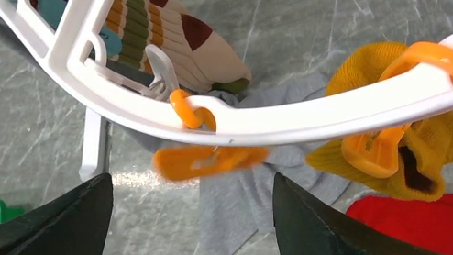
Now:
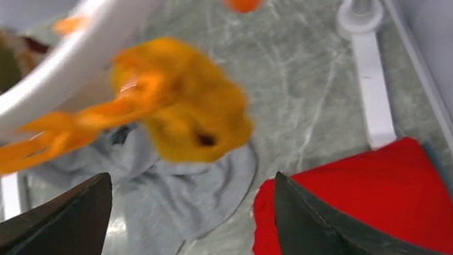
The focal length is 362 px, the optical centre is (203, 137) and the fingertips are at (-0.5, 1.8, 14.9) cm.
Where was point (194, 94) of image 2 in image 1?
[432, 128]
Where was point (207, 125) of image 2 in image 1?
[429, 167]
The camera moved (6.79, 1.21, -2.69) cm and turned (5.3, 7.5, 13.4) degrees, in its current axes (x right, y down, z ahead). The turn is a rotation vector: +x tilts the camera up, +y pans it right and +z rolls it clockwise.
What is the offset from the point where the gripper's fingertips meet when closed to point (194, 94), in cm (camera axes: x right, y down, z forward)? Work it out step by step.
Match in image 1: (432, 128)
Lens distortion: small
With the camera's turn undone = (432, 128) rotated by (-5.3, -7.5, -13.4) degrees = (366, 117)
Disparity in x = 366 - 194 = 172 px
Pixels from centre = 366 - 203 = 163 px
Depth = (focal length · move right - pixels from centre · move ahead) / disparity = (362 · 6.79 - 163 · (-2.69)) / 172 = (2457.98 - (-438.47)) / 172 = 2896.45 / 172 = 16.8 cm
Right of the camera = (x - centre x) · depth / focal length = (194 - 203) · 16.8 / 362 = -0.4 cm
Down from the camera = (y - centre y) · depth / focal length = (94 - 137) · 16.8 / 362 = -2.0 cm
Offset = (right, down, depth) - fingertips = (-0.4, -2.0, 16.8) - (-0.5, 1.8, 14.9) = (0.1, -3.8, 1.9) cm
Between the fingers? no
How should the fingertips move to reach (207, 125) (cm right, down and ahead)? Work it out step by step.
Match in image 1: (429, 167)
Lens distortion: small
With the camera's turn undone = (429, 167) rotated by (-5.3, -7.5, -13.4) degrees = (374, 153)
Disparity in x = 374 - 207 = 167 px
Pixels from centre = 374 - 203 = 171 px
Depth = (focal length · move right - pixels from centre · move ahead) / disparity = (362 · 6.79 - 171 · (-2.69)) / 167 = (2457.98 - (-459.99)) / 167 = 2917.97 / 167 = 17.5 cm
Right of the camera = (x - centre x) · depth / focal length = (207 - 203) · 17.5 / 362 = 0.2 cm
Down from the camera = (y - centre y) · depth / focal length = (125 - 137) · 17.5 / 362 = -0.6 cm
Offset = (right, down, depth) - fingertips = (0.2, -0.6, 17.5) - (-0.5, 1.8, 14.9) = (0.7, -2.4, 2.6) cm
Between the fingers? no
